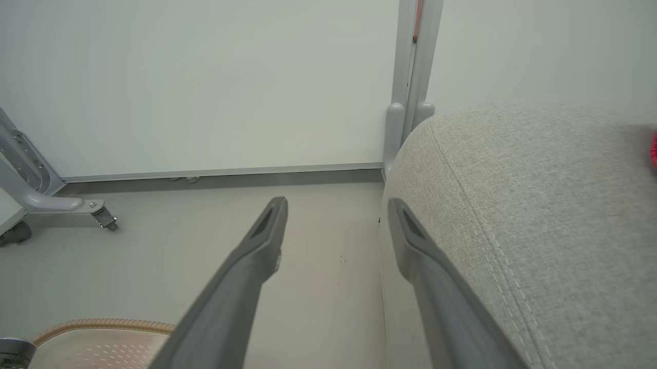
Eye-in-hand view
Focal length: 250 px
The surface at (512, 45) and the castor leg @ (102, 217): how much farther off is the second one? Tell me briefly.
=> Roughly 4.3 in farther from the camera.
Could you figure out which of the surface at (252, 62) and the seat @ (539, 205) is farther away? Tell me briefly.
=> The more distant is the surface at (252, 62).
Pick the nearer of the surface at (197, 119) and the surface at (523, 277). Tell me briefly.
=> Going with the surface at (523, 277).
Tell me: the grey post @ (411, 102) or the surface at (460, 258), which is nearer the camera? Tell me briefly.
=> Closer: the surface at (460, 258)
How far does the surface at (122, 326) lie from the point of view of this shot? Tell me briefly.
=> The surface at (122, 326) sits about 11.7 in away.
